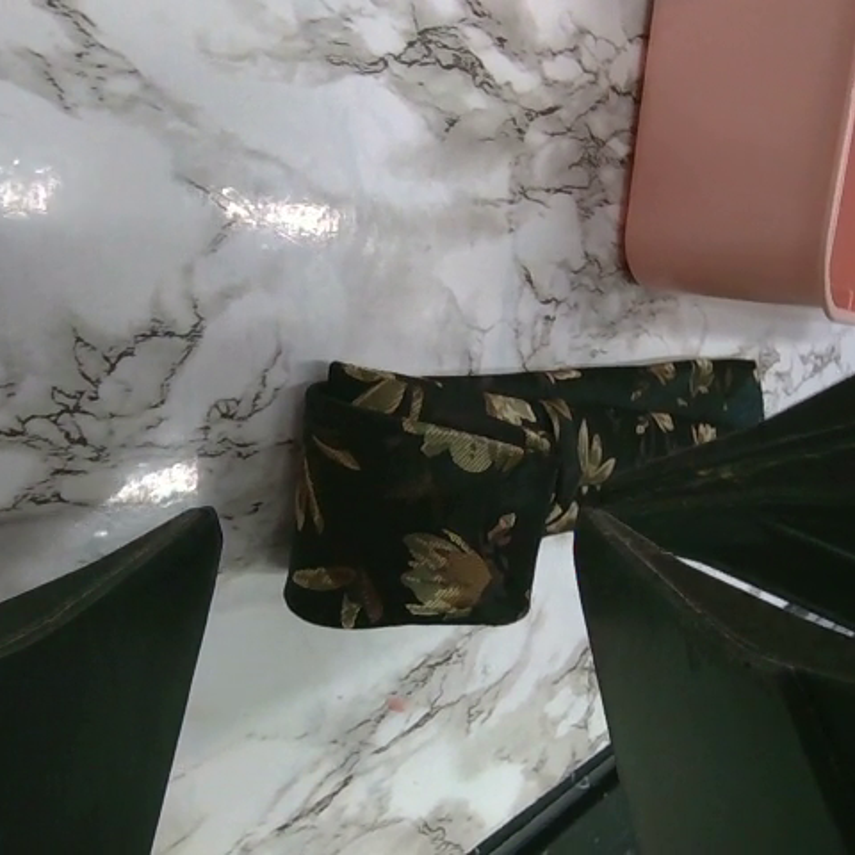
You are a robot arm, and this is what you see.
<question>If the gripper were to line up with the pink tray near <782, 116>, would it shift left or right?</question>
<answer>Right.</answer>
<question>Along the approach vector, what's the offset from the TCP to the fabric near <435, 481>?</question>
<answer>About 1.7 centimeters.</answer>
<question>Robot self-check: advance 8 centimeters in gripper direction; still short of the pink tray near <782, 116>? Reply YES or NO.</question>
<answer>YES.</answer>
